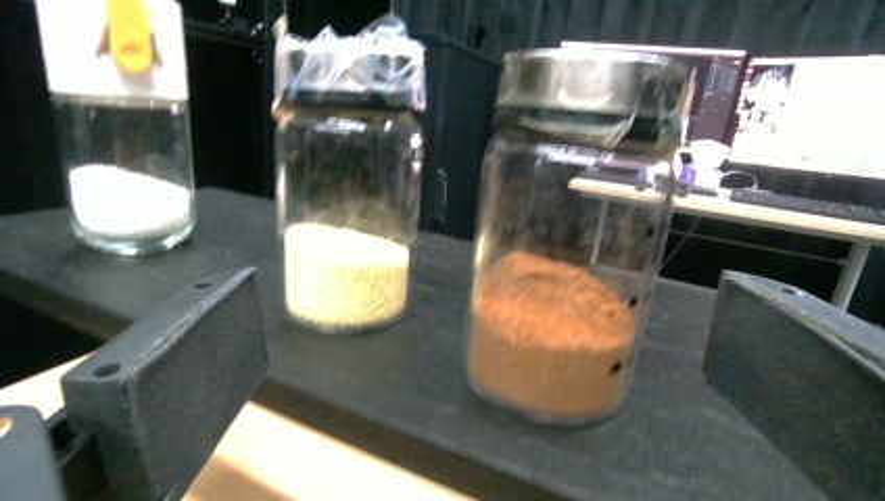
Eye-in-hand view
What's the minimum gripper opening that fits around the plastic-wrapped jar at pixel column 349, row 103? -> It's about 5.5 centimeters across.
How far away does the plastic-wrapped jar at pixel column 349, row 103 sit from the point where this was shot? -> Its depth is about 15.7 centimeters.
